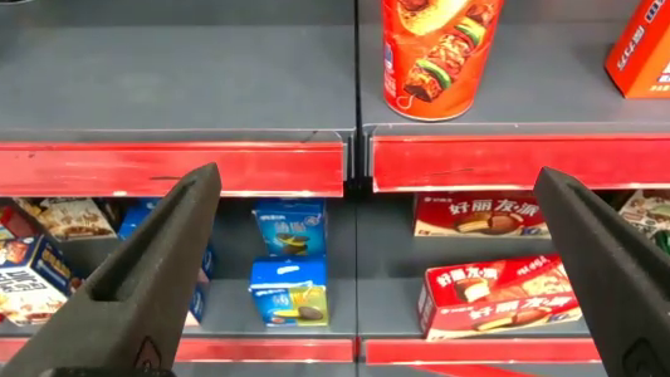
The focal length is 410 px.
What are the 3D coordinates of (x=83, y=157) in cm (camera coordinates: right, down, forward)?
(-17.9, -2.2, 29.8)

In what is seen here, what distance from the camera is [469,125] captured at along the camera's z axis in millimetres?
276

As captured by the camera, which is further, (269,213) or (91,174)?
(269,213)

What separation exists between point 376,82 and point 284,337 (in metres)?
0.379

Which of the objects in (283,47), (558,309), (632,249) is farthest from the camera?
(558,309)

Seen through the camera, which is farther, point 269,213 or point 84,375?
point 269,213

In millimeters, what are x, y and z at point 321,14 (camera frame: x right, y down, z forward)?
(-12, -158, 372)

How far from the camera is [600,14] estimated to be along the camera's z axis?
1.136ft

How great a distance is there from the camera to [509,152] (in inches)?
10.84

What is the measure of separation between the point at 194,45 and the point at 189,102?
74 mm

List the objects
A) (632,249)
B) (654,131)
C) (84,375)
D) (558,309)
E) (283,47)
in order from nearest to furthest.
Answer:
(84,375), (632,249), (654,131), (283,47), (558,309)

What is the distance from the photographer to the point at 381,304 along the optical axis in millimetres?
566

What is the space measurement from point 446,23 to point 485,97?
76 mm

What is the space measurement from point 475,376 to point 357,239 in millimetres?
268

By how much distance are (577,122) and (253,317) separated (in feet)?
1.494

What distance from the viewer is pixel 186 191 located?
106 mm

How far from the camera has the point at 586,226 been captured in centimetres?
9.5

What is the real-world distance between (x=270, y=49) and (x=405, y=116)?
0.134 meters

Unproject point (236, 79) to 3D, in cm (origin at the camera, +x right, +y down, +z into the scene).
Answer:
(-7.5, -8.4, 32.1)

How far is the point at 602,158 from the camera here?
27.0 centimetres

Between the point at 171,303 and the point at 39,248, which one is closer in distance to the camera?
the point at 171,303

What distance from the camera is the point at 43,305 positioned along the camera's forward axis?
0.542m

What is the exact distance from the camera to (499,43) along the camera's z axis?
0.329 metres
